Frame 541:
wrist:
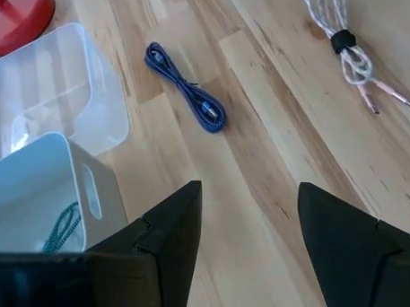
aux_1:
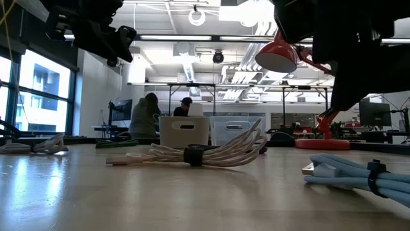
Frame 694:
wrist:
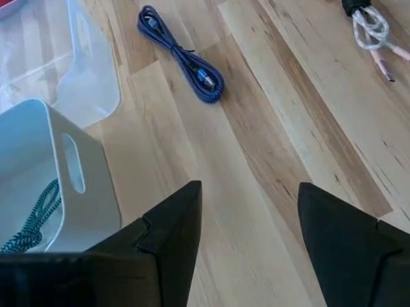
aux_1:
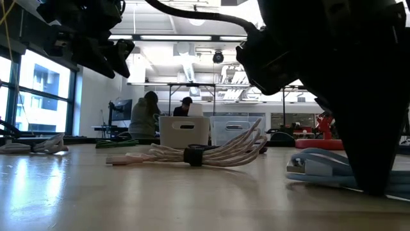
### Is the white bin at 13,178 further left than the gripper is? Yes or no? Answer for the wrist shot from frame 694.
Yes.

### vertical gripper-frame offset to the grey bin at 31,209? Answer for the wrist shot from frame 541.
5.3 inches down.

